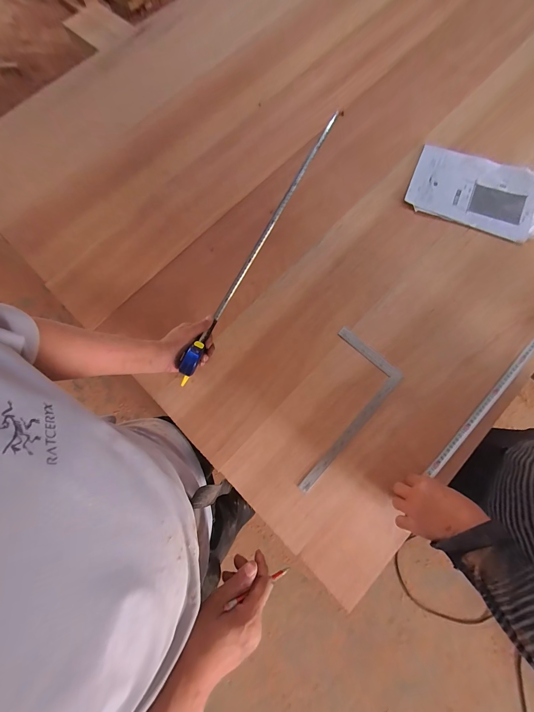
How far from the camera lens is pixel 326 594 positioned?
1.166m

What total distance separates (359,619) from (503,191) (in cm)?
166.8

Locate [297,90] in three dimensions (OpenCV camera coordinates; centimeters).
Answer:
(8.4, -74.2, 73.9)

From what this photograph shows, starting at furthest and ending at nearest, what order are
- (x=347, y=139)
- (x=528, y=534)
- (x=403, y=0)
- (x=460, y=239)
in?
(x=403, y=0), (x=347, y=139), (x=460, y=239), (x=528, y=534)

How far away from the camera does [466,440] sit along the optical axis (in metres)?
0.527

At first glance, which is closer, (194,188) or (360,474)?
(360,474)

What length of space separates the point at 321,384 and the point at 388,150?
2.116ft

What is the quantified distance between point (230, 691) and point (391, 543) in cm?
128.4

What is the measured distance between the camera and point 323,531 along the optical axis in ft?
1.611

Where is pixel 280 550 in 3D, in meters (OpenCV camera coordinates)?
(0.063, 0.888, 1.207)

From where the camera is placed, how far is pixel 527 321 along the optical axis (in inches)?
22.45

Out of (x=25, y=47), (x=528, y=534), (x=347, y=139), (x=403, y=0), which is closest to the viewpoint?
(x=528, y=534)

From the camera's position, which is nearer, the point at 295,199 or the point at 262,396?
the point at 262,396

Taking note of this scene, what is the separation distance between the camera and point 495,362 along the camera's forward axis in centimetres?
55.1

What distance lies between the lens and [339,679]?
1.120m

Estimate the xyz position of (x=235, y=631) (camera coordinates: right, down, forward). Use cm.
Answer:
(-3.6, 32.2, 30.8)

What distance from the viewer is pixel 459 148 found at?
2.250ft

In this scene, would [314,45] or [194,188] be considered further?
[314,45]

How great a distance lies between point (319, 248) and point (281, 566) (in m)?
1.301

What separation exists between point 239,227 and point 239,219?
0.024 meters

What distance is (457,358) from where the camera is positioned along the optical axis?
557 mm

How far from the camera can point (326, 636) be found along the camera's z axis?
3.736 ft

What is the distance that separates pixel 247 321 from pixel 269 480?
13.27 inches
